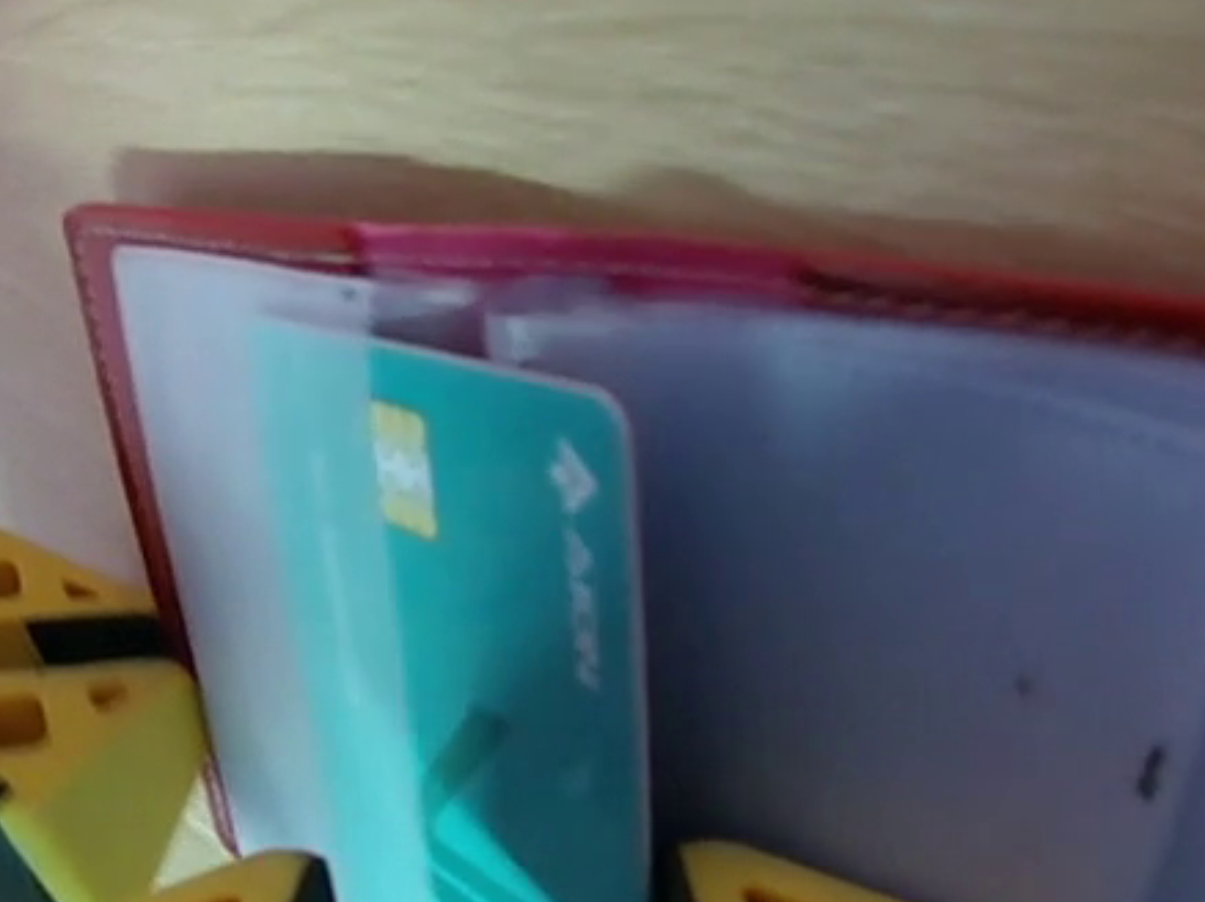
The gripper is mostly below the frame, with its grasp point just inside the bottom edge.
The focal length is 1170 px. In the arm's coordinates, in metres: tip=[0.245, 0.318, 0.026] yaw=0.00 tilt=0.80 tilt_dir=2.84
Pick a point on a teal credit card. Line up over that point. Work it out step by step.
Teal credit card: at (452, 493)
Where the gripper would land: (548, 867)
Error right in the image ≈ -0.012 m
Error up in the image ≈ 0.033 m
Image right, in the arm's axes = (cos(yaw), sin(yaw)) = (cos(0.00), sin(0.00)) = (1.000, 0.000)
Image up, in the arm's axes = (-sin(yaw), cos(yaw)) = (0.000, 1.000)
Move = error right × image right + error up × image up = -0.012 × (1.000, 0.000) + 0.033 × (0.000, 1.000) = (-0.012, 0.033) m
New position = tip + move = (0.245, 0.318) + (-0.012, 0.033) = (0.233, 0.351) m
Length of the move = √((-0.012)² + 0.033²) = 0.035 m
Already lined up (within 0.02 m)? 0.035 ≥ 0.02, so no
